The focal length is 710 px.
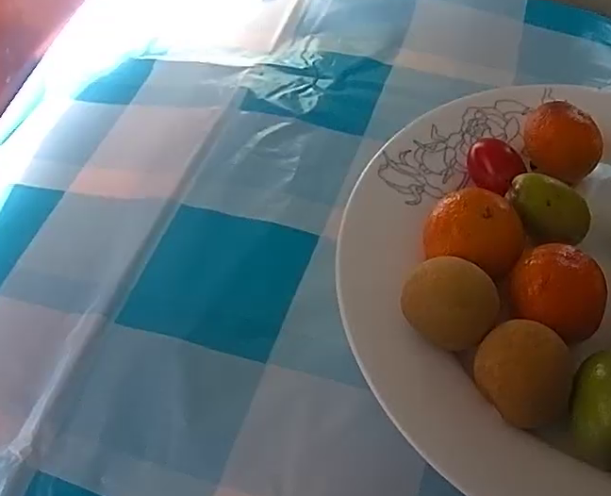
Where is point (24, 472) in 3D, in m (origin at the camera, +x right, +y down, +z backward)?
(-0.088, 0.068, -0.199)

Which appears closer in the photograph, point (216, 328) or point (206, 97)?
point (216, 328)

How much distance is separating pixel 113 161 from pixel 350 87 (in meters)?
0.109

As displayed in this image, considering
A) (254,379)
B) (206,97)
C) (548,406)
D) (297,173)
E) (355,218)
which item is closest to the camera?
(548,406)

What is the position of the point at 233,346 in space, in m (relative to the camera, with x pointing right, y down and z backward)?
(-0.023, 0.032, -0.225)

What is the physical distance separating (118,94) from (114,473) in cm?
18.8

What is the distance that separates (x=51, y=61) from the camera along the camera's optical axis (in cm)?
34.1

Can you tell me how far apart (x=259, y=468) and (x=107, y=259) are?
0.330 ft

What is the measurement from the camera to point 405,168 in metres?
0.257

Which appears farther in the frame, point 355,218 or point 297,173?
point 297,173

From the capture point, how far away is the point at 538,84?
1.031ft

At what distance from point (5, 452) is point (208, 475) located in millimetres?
69

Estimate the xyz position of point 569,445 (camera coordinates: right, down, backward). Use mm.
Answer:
(76, 54, -184)

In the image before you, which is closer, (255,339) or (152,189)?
(255,339)

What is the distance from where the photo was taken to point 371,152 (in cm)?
28.2

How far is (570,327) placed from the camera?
19.9cm

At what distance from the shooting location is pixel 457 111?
0.276m

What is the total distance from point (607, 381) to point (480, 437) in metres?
0.039

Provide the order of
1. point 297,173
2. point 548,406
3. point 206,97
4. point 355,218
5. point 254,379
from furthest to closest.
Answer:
point 206,97 → point 297,173 → point 355,218 → point 254,379 → point 548,406

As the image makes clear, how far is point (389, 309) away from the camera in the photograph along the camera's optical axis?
0.217 m

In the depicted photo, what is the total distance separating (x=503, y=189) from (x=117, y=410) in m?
0.154

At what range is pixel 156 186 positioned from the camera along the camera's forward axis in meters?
0.275

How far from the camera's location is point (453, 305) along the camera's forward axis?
200 mm
